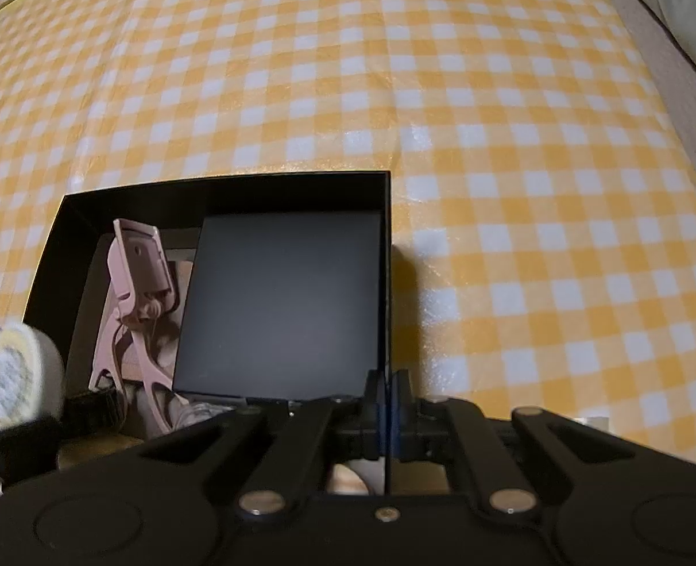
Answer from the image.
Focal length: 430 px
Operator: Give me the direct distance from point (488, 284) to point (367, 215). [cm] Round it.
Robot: Around 8 cm
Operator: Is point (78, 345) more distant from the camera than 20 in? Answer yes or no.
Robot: No
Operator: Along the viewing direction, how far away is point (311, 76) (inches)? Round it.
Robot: Around 12 in
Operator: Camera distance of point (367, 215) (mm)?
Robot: Around 209 mm
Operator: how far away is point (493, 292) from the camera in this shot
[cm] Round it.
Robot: Around 23 cm
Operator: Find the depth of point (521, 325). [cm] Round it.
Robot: Around 22 cm
